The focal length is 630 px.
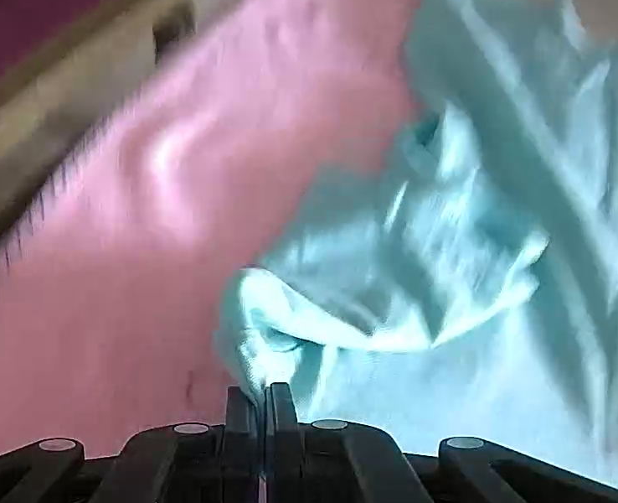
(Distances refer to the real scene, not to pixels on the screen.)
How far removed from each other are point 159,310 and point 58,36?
0.482ft

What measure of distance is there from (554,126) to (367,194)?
171mm

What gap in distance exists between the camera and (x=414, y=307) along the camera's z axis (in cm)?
24.3

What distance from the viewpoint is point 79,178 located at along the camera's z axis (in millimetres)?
259

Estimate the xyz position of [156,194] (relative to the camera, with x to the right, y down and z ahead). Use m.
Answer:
(-0.067, -0.025, 0.266)

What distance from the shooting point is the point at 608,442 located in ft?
0.85

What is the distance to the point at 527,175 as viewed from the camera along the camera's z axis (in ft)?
1.09

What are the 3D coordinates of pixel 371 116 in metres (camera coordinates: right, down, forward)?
(0.036, -0.076, 0.342)

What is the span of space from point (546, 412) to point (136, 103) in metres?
0.24

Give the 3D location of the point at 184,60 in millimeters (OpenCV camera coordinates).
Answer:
(-67, -105, 325)

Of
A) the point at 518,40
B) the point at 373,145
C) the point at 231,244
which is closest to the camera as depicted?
the point at 231,244

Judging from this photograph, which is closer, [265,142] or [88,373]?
[88,373]

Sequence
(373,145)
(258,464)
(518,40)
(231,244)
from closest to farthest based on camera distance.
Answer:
1. (258,464)
2. (231,244)
3. (373,145)
4. (518,40)

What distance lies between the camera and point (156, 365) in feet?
0.72

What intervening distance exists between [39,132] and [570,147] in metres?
0.30

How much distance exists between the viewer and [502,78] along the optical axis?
361mm

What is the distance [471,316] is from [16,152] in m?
0.20

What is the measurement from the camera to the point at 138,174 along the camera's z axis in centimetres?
27.0

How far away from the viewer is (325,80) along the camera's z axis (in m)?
0.35

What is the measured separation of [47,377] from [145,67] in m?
0.18

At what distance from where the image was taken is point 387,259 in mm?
254

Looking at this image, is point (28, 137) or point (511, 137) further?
point (511, 137)

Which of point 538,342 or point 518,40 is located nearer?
point 538,342
